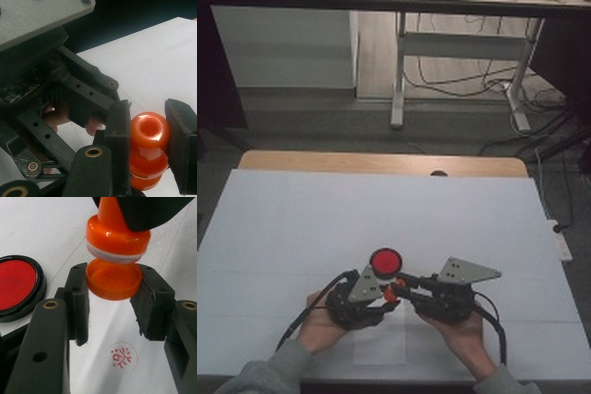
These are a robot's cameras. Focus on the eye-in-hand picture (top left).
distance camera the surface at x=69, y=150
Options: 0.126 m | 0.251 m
0.126 m
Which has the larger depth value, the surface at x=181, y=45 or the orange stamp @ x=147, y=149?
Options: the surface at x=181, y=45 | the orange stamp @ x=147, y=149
the surface at x=181, y=45
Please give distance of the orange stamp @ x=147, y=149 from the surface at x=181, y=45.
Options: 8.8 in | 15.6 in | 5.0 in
15.6 in
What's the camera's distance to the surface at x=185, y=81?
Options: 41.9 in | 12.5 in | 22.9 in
12.5 in
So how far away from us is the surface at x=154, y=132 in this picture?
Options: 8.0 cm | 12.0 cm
8.0 cm
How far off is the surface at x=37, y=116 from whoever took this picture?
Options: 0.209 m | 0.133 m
0.133 m
